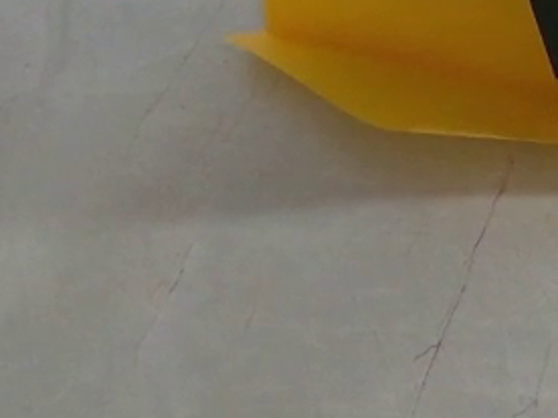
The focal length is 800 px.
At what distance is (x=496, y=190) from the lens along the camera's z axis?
22.3 centimetres

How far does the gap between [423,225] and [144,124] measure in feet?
0.337

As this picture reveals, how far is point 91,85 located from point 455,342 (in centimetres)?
15.9

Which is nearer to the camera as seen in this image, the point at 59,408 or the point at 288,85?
the point at 59,408

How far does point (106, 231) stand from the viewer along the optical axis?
0.254 m

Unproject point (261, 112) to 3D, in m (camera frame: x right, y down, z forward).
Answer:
(-0.005, -0.030, 0.262)

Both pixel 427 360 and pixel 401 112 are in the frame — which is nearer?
pixel 427 360

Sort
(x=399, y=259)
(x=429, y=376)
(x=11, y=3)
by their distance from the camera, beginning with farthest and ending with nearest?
(x=11, y=3), (x=399, y=259), (x=429, y=376)

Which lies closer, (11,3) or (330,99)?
(330,99)

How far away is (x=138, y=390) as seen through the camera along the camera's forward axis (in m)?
0.222

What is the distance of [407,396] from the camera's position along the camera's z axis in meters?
0.199

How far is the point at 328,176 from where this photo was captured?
241 mm

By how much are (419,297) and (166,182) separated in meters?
0.091

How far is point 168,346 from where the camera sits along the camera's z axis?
8.93 inches

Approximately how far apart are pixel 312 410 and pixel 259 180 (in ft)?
0.250

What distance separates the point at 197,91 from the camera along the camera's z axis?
273mm

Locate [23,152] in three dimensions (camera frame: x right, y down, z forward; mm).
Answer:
(-85, -18, 281)

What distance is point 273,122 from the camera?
0.258 meters

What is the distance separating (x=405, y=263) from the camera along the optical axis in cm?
21.9

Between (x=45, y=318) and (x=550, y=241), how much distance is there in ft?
0.490

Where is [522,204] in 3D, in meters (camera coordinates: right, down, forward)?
(0.068, -0.001, 0.218)

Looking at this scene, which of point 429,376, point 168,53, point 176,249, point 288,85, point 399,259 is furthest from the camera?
point 168,53
